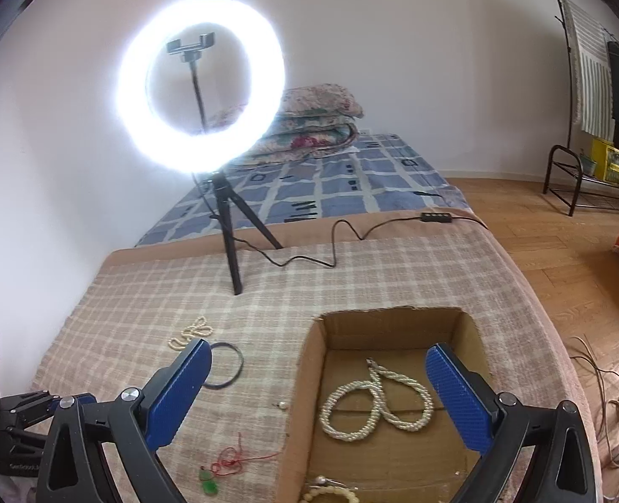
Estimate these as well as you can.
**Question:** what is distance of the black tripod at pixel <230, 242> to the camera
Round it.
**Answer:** 42 cm

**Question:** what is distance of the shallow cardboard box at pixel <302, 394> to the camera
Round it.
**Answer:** 21 cm

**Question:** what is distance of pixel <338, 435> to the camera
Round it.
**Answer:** 20 cm

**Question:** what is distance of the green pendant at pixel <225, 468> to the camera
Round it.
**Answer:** 19 cm

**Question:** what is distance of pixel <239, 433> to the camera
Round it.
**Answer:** 22 cm

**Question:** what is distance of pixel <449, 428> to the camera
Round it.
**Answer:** 18 cm

